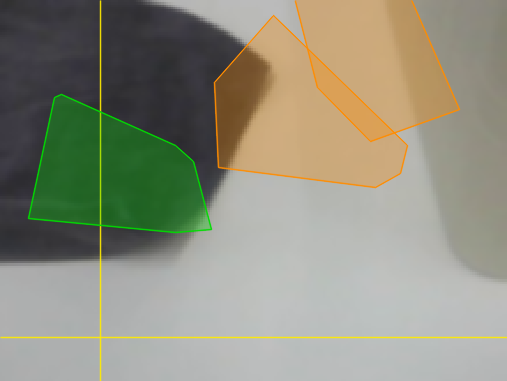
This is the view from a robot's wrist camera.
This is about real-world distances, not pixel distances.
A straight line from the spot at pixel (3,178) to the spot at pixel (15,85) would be 10 cm long.
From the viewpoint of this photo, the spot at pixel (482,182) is 36 cm away.
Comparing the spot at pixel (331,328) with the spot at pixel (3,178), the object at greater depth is the spot at pixel (3,178).
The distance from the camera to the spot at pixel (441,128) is 43 cm.
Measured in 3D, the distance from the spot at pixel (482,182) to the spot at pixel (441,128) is 7 cm.
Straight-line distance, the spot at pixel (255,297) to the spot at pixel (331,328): 5 cm.
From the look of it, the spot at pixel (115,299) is 41 cm from the camera.
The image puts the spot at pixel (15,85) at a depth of 53 cm.
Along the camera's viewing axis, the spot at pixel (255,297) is 41 cm out.
